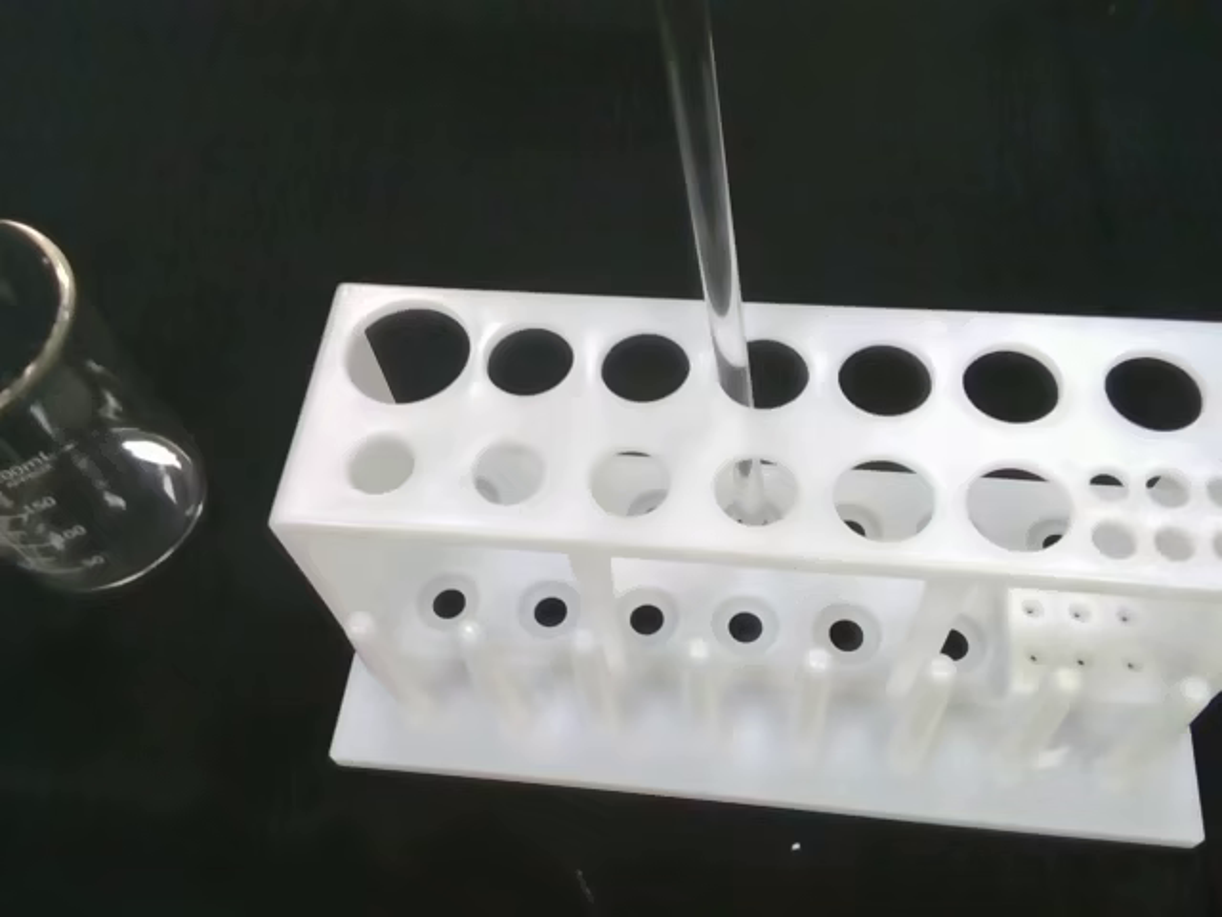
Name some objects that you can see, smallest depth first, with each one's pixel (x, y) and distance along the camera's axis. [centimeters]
white test tube rack: [959, 568]; 24.8 cm
glass beaker: [100, 482]; 32.3 cm

